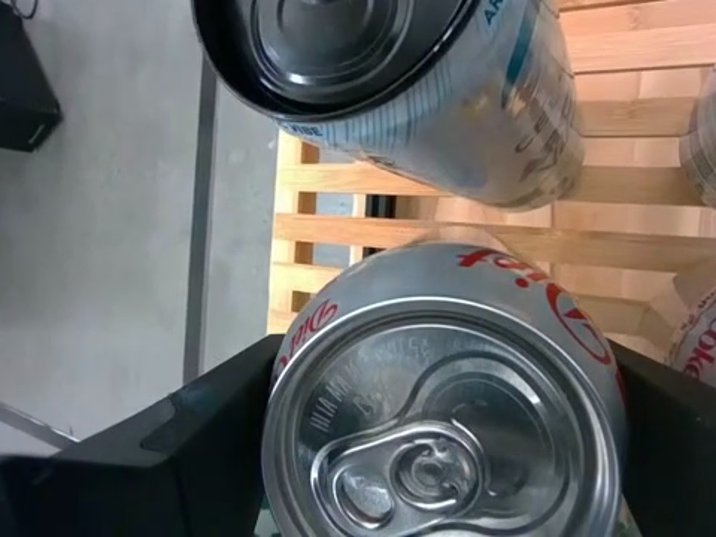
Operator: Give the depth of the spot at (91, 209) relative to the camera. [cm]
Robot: About 188.6 centimeters.
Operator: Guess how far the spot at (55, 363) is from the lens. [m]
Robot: 2.018 meters or so.
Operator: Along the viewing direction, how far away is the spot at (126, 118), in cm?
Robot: Depth: 178.5 centimeters.
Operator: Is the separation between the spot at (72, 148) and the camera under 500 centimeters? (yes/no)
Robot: yes
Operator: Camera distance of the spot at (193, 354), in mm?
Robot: That's 1663 millimeters.
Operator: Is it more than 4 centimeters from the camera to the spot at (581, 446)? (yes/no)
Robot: yes
